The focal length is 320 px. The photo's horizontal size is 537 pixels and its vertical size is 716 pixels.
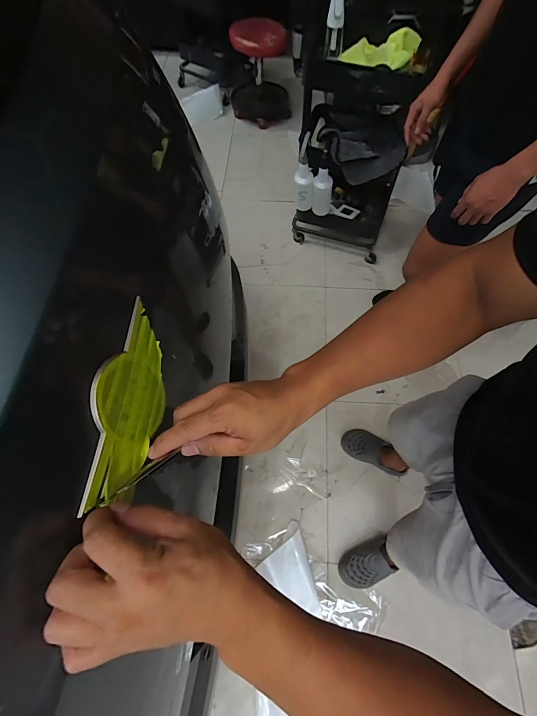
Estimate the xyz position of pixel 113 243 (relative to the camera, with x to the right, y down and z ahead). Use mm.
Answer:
(-359, -263, 786)

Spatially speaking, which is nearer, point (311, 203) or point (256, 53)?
point (311, 203)

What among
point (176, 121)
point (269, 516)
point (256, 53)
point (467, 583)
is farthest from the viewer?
point (256, 53)

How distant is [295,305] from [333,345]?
1.196m

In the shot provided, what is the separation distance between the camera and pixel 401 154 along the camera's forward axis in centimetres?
118.2

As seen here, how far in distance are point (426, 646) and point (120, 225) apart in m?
1.504

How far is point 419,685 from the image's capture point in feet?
0.706

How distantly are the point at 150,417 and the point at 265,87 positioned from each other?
8.767ft

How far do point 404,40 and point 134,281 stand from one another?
1151 millimetres

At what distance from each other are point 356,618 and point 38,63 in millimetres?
1562

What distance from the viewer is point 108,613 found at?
19.1 cm

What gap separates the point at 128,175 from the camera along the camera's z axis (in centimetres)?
72.0

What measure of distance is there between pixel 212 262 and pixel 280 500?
83.6 centimetres

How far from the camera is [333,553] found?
1.079 metres

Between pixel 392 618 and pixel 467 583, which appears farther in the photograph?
pixel 392 618

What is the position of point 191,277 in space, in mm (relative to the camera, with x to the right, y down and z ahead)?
(-201, -207, 867)

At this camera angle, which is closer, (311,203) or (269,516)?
(269,516)

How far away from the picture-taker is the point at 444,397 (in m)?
0.606

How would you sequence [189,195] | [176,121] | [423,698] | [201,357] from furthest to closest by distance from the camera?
1. [201,357]
2. [189,195]
3. [176,121]
4. [423,698]

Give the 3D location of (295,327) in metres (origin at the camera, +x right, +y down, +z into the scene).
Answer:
(0.127, -0.134, 1.471)

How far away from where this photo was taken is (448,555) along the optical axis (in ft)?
1.643

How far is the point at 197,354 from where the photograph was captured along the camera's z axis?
92.7 cm

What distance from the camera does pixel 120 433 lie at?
0.268m
